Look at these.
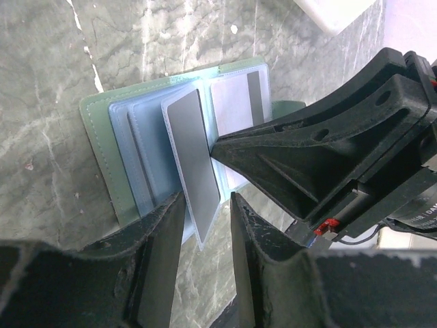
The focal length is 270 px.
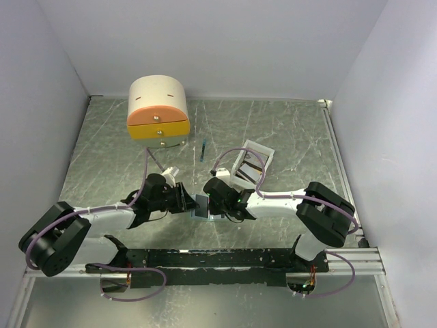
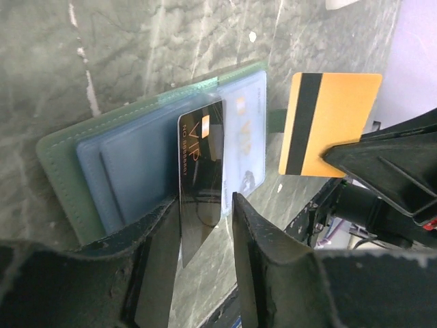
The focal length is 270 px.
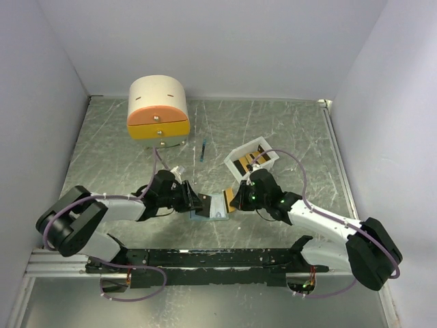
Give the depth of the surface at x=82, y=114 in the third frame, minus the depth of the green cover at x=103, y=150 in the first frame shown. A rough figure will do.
-3 cm

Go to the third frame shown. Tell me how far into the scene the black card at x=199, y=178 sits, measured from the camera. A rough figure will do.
15 cm

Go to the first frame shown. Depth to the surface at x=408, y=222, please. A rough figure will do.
16 cm

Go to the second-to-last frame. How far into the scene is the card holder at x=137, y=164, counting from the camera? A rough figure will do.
12 cm

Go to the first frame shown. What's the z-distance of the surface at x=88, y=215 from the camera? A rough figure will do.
14 cm

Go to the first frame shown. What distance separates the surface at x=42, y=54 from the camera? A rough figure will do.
12 cm

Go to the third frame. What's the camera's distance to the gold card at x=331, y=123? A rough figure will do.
18 cm

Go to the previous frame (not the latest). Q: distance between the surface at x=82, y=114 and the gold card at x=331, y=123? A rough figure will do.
15 cm

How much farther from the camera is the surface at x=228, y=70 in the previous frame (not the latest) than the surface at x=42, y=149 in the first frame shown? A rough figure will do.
5 cm

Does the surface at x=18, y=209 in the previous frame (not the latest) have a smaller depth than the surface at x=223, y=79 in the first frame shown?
yes

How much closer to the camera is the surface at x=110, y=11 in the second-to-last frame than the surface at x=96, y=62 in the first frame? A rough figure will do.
3 cm

